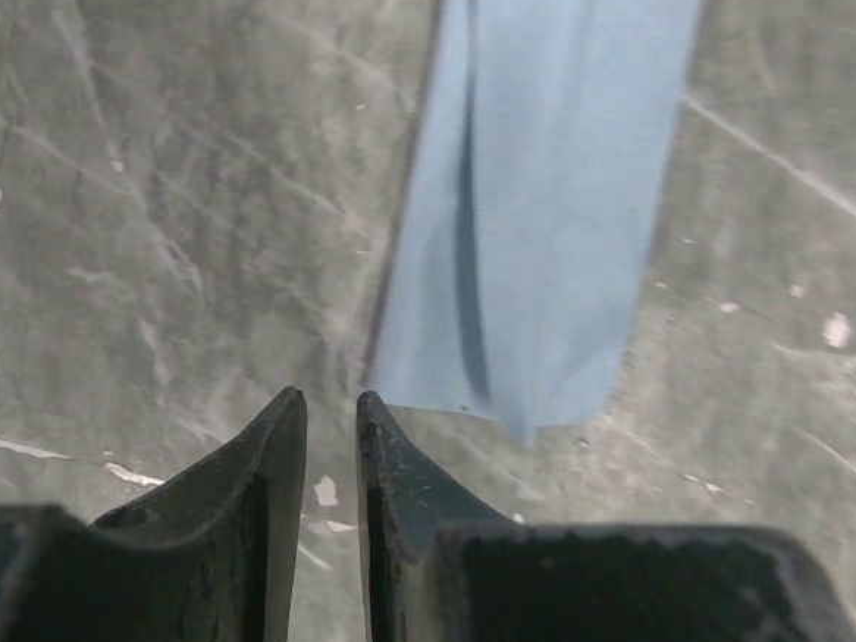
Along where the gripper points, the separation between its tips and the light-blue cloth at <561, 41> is 2.9 in.
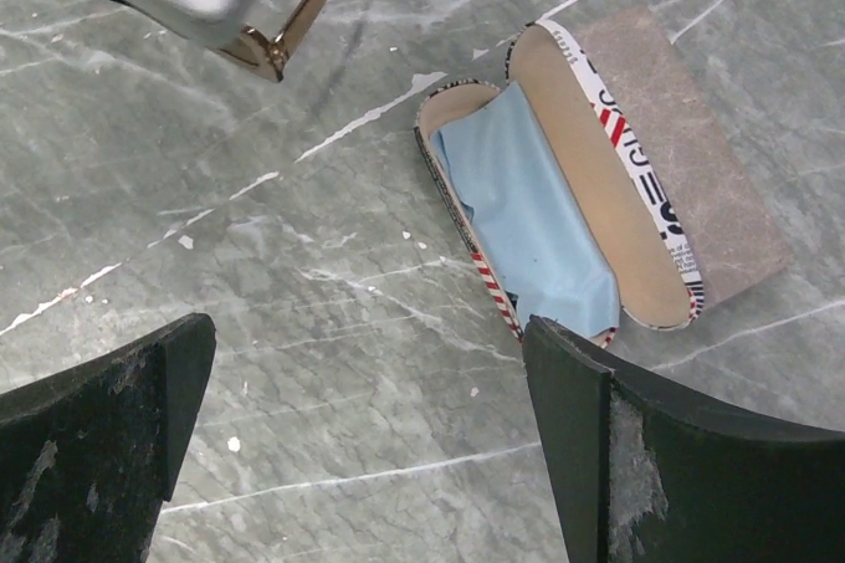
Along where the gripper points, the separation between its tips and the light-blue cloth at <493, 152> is 5.9 in.
